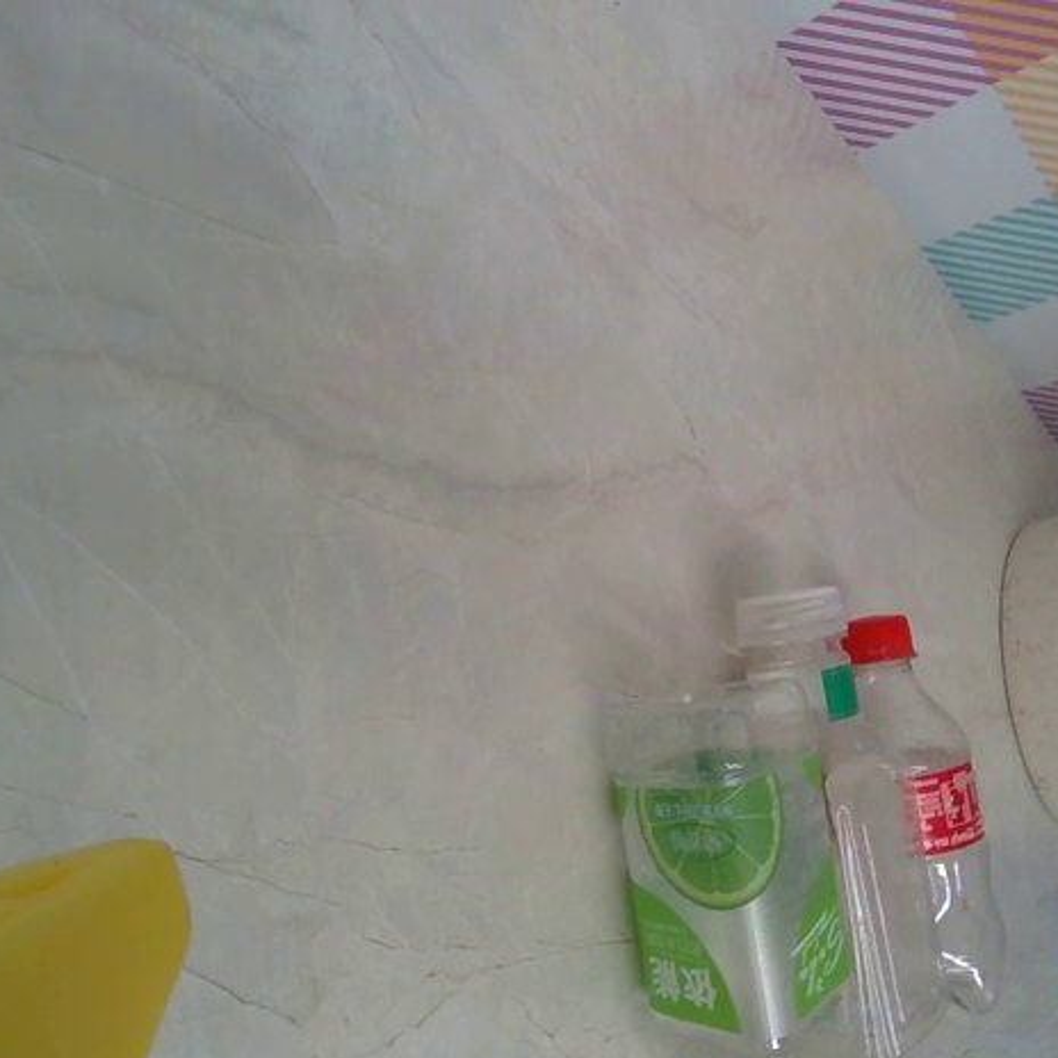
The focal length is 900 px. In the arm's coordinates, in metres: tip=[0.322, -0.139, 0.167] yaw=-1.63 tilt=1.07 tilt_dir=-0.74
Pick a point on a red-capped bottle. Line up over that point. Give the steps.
Red-capped bottle: pixel (917, 826)
Going straight down, the gripper lands at: (98, 856)
Error right in the picture: about 0.269 m
Error up in the picture: about 0.004 m
Picture right, in the arm's axes = (cos(yaw), sin(yaw)) = (cos(-1.63), sin(-1.63)) = (-0.059, -0.998)
Picture up, in the arm's axes = (-sin(yaw), cos(yaw)) = (0.998, -0.059)
Move = error right * picture right + error up * picture up = 0.269 * (-0.059, -0.998) + 0.004 * (0.998, -0.059) = (-0.012, -0.269) m
Target = tip + move = (0.322, -0.139) + (-0.012, -0.269) = (0.310, -0.408) m
Distance to move = sqrt((-0.012)^2 + (-0.269)^2) = 0.269 m
Already lined up (within 0.02 m)? 0.269 >= 0.02, so no
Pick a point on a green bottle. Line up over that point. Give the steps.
Green bottle: pixel (726, 901)
Going straight down, the gripper lands at: (98, 856)
Error right in the picture: about 0.151 m
Error up in the picture: about -0.016 m
Picture right, in the arm's axes = (cos(yaw), sin(yaw)) = (cos(-1.63), sin(-1.63)) = (-0.059, -0.998)
Picture up, in the arm's axes = (-sin(yaw), cos(yaw)) = (0.998, -0.059)
Move = error right * picture right + error up * picture up = 0.151 * (-0.059, -0.998) + (-0.016) * (0.998, -0.059) = (-0.025, -0.150) m
Target = tip + move = (0.322, -0.139) + (-0.025, -0.150) = (0.297, -0.289) m
Distance to move = sqrt((-0.025)^2 + (-0.150)^2) = 0.152 m
Already lined up (within 0.02 m)? 0.152 >= 0.02, so no
